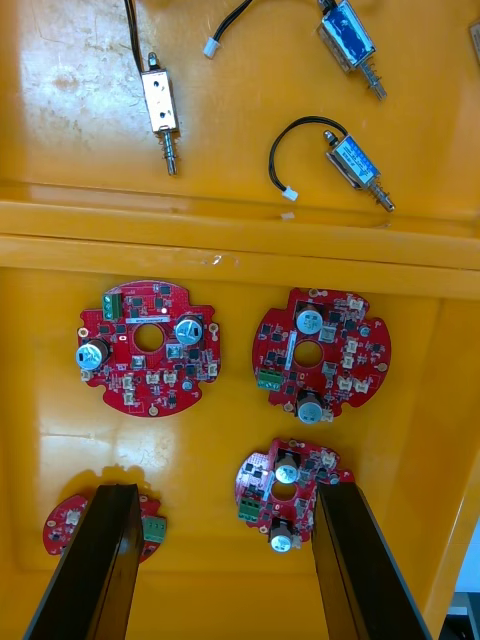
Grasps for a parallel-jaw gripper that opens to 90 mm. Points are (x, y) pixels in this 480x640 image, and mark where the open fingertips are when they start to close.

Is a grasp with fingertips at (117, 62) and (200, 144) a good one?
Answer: Yes

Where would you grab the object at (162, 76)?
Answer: [[133, 124], [195, 111]]

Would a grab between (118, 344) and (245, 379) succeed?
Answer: No

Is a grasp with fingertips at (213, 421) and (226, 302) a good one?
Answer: No

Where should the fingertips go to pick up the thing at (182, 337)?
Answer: [[181, 296], [185, 417]]

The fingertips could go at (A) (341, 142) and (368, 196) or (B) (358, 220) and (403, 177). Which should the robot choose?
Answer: B

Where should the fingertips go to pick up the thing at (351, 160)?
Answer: [[334, 195], [381, 151]]

